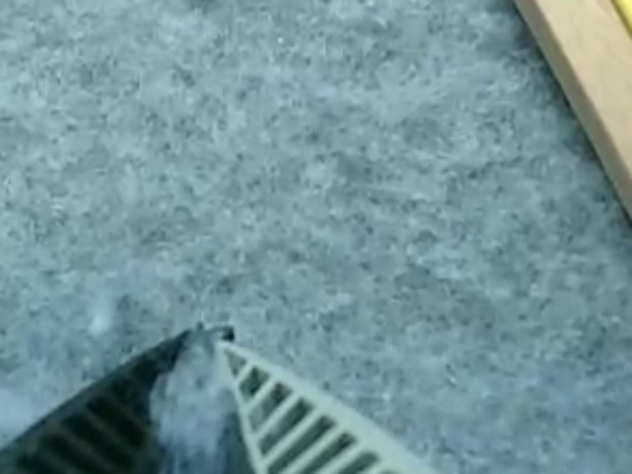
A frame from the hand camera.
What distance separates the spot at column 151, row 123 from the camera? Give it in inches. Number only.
6.3
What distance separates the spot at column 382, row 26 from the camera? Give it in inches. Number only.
6.3
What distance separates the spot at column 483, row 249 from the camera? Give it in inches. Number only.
6.0
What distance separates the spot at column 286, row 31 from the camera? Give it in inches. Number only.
6.3
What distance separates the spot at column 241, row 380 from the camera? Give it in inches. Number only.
4.8
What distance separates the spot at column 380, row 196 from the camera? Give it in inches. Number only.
6.1
